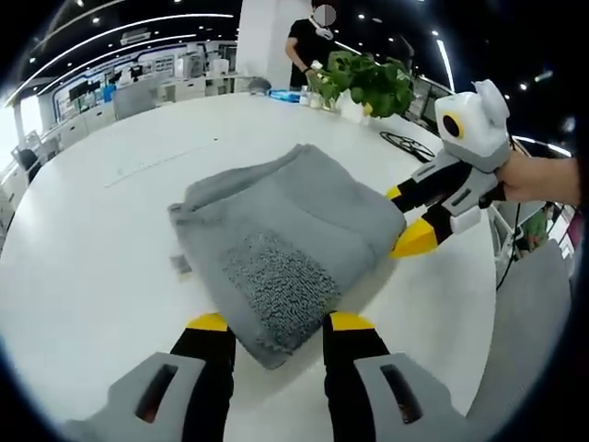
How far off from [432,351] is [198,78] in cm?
283.0

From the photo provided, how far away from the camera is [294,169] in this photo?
0.203 m

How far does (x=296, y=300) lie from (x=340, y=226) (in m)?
0.073

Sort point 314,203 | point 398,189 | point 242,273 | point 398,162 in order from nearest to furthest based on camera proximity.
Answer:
1. point 242,273
2. point 314,203
3. point 398,189
4. point 398,162

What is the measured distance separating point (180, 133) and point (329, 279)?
451 mm

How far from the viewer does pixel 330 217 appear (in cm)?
15.4

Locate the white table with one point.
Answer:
[83, 267]

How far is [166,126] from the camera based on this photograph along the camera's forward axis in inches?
16.28

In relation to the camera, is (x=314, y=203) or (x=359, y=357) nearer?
(x=359, y=357)

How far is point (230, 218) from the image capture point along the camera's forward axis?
149 millimetres

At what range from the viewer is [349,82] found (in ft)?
1.574

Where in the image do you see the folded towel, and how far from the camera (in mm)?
(285, 249), 122 mm

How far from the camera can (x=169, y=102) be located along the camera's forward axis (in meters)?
1.696

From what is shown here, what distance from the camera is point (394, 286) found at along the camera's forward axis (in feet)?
0.561

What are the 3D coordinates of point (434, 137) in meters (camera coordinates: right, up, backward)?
(1.065, 0.630, -1.005)

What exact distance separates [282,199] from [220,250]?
0.246 ft

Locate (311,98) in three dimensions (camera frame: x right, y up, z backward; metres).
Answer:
(0.095, 0.498, -0.649)

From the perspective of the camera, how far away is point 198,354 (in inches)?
2.41

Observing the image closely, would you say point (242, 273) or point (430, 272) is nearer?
point (242, 273)
